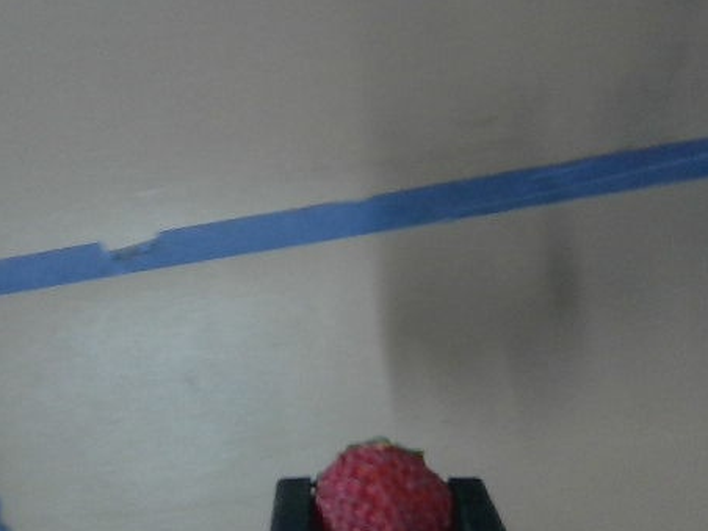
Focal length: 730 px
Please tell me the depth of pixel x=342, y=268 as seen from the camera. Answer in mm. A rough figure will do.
192mm
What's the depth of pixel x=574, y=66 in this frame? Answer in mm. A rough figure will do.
180mm
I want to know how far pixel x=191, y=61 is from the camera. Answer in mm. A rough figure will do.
184mm
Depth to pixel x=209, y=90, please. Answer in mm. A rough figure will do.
185mm
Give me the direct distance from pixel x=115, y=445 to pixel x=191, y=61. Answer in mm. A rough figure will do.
109mm
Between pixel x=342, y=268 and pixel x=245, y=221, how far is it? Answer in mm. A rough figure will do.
28mm
